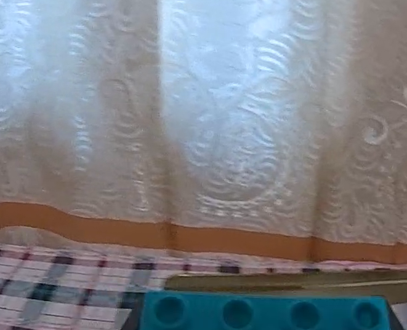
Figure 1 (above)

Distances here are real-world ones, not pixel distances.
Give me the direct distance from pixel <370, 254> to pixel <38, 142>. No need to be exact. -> About 38 centimeters.
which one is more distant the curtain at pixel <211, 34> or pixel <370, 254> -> Pixel <370, 254>.
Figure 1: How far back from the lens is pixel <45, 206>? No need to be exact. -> About 38 centimeters.
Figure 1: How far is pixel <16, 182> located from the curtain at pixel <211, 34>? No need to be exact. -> About 26 centimeters.
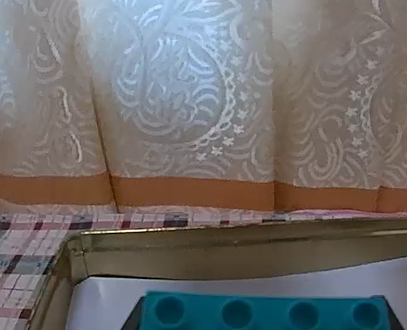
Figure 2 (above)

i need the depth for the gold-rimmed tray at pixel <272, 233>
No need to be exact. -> About 23 centimeters.
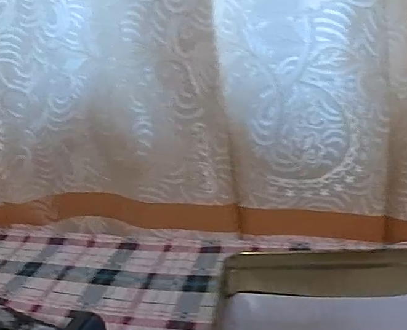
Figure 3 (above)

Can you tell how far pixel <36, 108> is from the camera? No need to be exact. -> About 38 centimeters.
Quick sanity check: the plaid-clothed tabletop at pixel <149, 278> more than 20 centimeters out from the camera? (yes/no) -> Yes.
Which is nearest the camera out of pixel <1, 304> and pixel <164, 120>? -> Pixel <1, 304>.
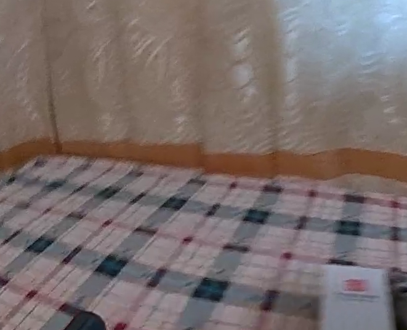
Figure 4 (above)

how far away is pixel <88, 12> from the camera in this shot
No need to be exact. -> About 41 centimeters.
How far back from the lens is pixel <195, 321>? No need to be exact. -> About 22 centimeters.
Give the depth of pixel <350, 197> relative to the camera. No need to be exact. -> About 35 centimeters.
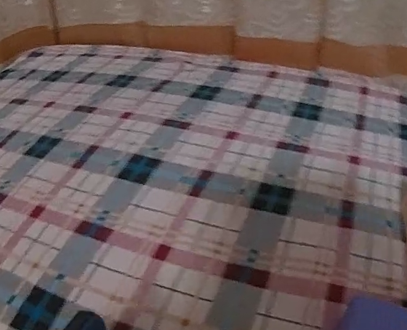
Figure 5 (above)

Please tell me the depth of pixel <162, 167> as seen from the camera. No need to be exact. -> About 23 centimeters.
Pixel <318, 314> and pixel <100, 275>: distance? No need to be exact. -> About 10 centimeters.
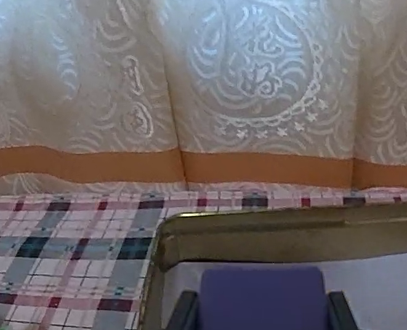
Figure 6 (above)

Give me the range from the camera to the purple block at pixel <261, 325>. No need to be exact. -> About 10 centimeters.
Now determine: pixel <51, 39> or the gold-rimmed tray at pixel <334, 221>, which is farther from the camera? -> Pixel <51, 39>.
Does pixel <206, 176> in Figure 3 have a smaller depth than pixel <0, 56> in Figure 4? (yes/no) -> Yes.
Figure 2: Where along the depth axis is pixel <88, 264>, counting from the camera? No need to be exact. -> About 22 centimeters.
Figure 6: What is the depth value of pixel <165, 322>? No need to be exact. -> About 18 centimeters.
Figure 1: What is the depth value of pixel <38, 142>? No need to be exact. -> About 37 centimeters.
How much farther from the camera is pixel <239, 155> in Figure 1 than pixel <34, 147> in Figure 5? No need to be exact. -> 9 centimeters.
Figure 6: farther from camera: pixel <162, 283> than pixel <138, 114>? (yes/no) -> No.
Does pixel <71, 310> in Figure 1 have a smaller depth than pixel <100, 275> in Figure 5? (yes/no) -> No.
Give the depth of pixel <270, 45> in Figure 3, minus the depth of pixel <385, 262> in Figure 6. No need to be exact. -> 9 centimeters.
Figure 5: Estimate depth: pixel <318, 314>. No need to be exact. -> About 14 centimeters.
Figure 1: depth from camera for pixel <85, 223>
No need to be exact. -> About 38 centimeters.
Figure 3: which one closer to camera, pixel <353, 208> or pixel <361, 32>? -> Pixel <361, 32>.
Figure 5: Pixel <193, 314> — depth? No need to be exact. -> About 15 centimeters.
